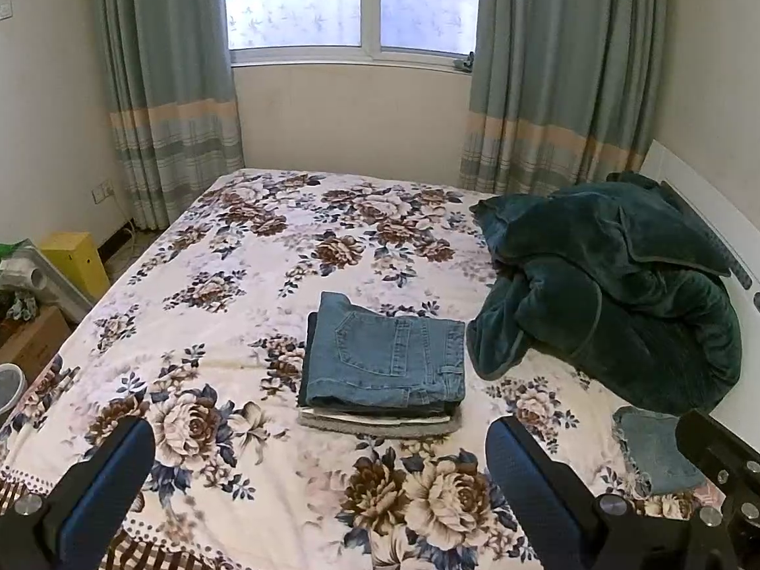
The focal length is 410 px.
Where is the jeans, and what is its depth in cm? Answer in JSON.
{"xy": [364, 360], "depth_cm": 74.2}
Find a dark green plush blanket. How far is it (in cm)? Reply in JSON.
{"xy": [610, 279], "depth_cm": 79.7}
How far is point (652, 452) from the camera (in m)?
0.646
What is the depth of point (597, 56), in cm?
115.0
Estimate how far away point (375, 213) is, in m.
1.438
